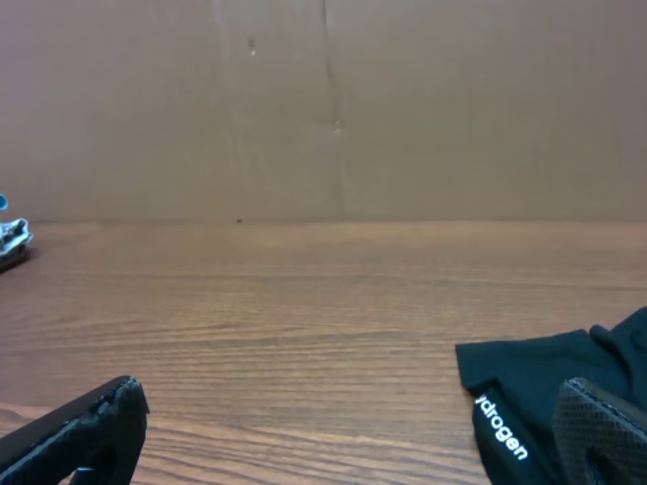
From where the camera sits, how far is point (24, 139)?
72.8 cm

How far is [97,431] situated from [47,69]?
29.31 inches

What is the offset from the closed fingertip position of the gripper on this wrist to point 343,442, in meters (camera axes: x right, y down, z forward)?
(0.009, 0.105, 0.210)

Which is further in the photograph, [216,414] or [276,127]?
[276,127]

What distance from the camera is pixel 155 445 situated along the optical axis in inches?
12.74

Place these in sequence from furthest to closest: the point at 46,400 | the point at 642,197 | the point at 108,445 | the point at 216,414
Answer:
the point at 642,197, the point at 46,400, the point at 216,414, the point at 108,445

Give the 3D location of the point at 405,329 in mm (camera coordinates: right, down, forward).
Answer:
(78, 82, 409)

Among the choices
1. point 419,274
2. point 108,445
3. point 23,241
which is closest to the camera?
point 108,445

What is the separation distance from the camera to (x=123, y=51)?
62.1 centimetres

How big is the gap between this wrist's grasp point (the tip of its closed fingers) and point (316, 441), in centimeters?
23.9

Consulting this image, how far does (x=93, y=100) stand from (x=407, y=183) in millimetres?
481

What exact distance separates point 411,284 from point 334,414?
19.1 cm

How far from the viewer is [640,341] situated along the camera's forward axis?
0.325 meters

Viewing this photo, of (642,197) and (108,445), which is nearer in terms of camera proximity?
(108,445)

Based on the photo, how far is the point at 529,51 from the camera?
1.654 ft

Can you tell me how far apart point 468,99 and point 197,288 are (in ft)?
1.339

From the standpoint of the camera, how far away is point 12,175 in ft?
2.519

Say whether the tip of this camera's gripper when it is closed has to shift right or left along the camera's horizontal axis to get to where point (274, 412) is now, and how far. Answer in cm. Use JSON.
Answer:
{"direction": "left", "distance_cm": 4.3}

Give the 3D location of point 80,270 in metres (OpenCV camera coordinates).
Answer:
(-0.325, 0.037, 0.604)

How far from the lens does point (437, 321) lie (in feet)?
1.358

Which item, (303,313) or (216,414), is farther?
(303,313)

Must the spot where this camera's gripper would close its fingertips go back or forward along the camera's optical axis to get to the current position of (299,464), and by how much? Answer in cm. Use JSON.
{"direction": "forward", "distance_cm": 19.9}

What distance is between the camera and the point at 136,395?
9.5cm

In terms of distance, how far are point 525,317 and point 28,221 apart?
32.49 inches

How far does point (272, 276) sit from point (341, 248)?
102mm

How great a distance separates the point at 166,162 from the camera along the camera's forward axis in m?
0.683

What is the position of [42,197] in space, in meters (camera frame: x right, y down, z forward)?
(-0.479, -0.077, 0.772)
